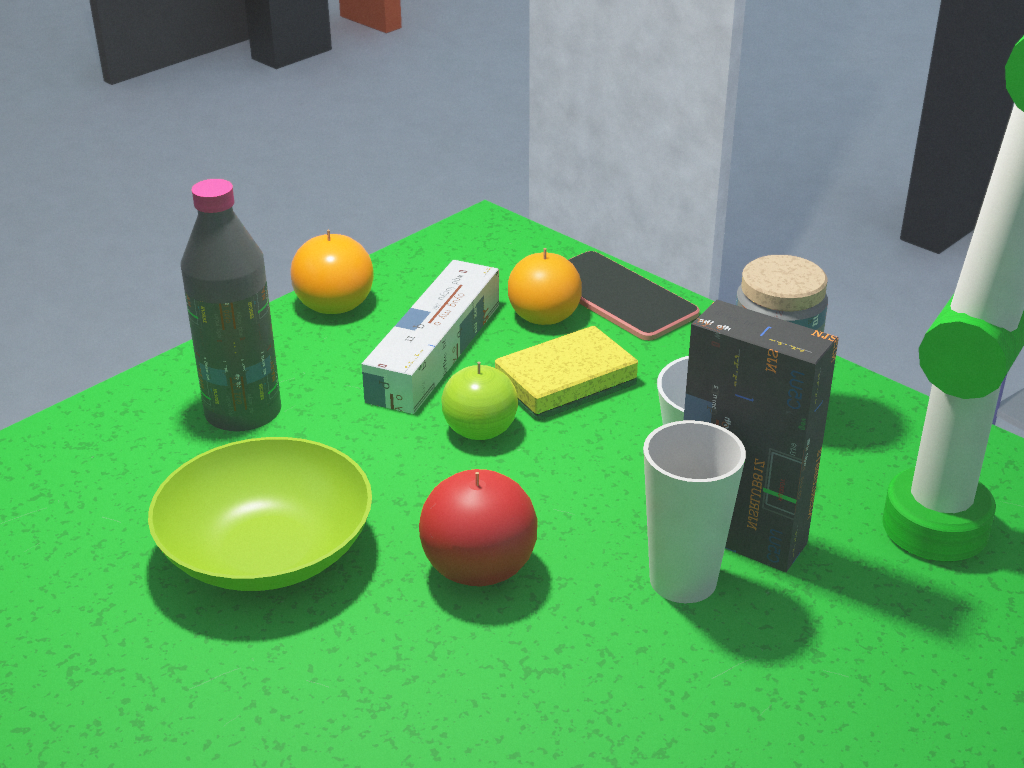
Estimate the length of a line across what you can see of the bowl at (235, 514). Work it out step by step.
Actual span: about 15.4 cm
Edges: (148, 514), (368, 514)
Span in the image = 368 - 148 = 220 px
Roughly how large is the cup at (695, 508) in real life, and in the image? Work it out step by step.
Actual span: about 12.6 cm
Edges: (695, 421), (695, 602)
Span in the image = 602 - 421 = 181 px
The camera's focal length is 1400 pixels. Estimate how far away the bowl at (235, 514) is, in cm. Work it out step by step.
Distance = focal length * actual span / span in the image = 1400 * 15.4 / 220 = 98.0 cm
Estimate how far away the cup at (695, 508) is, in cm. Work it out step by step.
Distance = focal length * actual span / span in the image = 1400 * 12.6 / 181 = 97.5 cm
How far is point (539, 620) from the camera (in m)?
0.95
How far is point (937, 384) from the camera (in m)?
0.93
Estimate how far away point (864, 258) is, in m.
3.21
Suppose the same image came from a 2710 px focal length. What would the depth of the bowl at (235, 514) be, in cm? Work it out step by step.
Distance = focal length * actual span / span in the image = 2710 * 15.4 / 220 = 189.7 cm
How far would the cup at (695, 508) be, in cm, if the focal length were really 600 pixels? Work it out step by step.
Distance = focal length * actual span / span in the image = 600 * 12.6 / 181 = 41.8 cm
